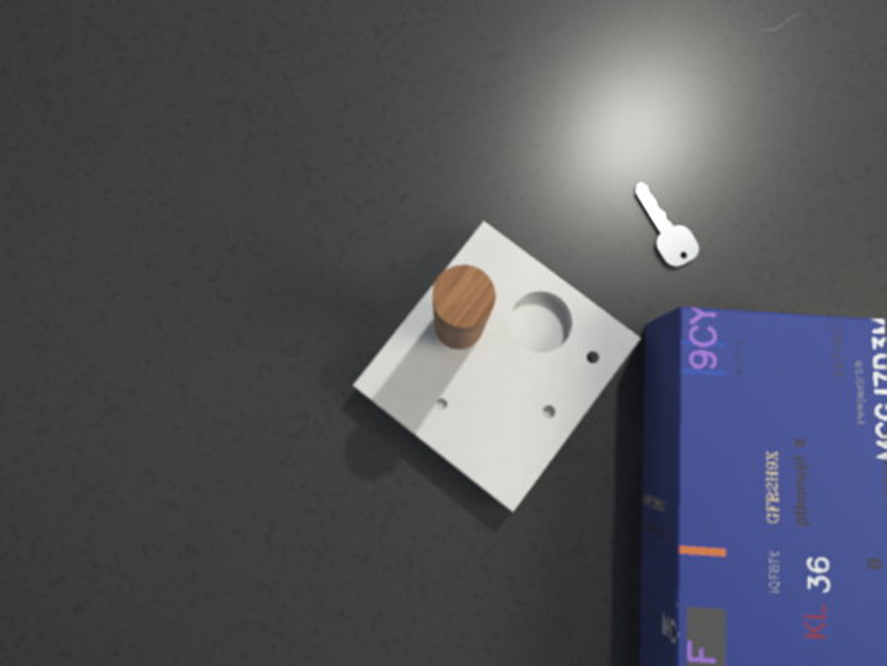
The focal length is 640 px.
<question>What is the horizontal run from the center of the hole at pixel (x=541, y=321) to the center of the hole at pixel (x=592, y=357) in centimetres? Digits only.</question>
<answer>2.9</answer>
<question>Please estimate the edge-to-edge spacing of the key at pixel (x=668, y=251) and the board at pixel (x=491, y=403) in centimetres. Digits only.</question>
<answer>4.3</answer>
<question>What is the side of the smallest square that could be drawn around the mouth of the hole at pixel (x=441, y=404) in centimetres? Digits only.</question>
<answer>0.5</answer>
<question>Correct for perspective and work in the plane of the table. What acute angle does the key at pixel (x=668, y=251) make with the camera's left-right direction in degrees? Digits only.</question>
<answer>62</answer>
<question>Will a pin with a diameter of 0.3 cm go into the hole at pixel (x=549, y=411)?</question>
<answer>yes</answer>
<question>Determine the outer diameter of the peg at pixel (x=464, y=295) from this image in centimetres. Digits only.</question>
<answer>2.3</answer>
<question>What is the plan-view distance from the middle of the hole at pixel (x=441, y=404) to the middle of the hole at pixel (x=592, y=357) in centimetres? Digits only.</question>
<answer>7.3</answer>
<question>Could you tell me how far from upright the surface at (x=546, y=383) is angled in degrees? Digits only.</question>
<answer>90</answer>
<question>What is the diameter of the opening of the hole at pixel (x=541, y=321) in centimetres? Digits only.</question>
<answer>2.9</answer>
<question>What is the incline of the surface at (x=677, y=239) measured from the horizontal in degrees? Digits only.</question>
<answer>0</answer>
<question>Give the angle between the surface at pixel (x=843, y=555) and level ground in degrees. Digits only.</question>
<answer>0</answer>
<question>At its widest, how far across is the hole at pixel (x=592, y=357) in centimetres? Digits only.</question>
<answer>0.6</answer>
